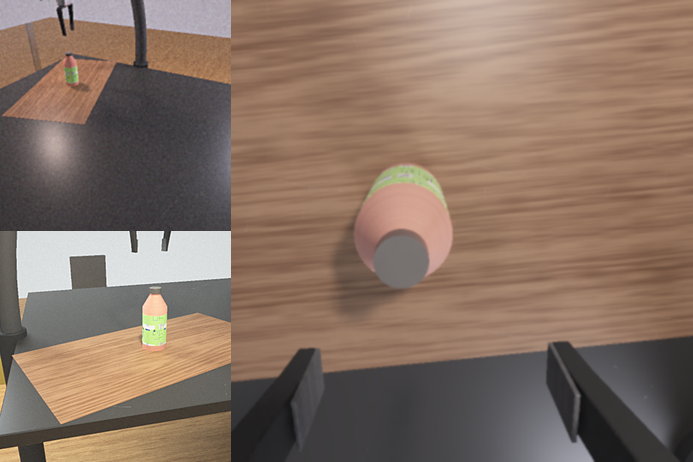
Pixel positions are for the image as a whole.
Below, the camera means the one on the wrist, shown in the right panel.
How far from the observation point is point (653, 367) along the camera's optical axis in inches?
18.20

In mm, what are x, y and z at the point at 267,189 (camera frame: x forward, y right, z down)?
(371, -168, -36)

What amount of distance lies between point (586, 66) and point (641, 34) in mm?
50

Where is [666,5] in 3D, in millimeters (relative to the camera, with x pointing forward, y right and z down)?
(364, 162, -180)

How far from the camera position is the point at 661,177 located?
40.5 cm

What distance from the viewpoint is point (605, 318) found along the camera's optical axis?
440 mm

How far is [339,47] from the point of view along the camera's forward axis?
0.346 meters

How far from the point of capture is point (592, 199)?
1.325 feet

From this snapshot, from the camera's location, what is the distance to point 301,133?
0.361 m

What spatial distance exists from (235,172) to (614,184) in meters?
0.331

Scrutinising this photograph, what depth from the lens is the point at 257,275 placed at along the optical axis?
1.284ft

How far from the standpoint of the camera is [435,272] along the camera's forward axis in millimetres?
408

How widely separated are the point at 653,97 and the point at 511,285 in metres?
0.204

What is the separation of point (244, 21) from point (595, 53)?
0.920ft

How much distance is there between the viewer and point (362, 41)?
346 mm

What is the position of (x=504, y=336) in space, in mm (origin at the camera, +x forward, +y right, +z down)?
(434, 41, 103)

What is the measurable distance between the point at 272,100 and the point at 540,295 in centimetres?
29.4

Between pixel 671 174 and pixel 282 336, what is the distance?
0.388 meters
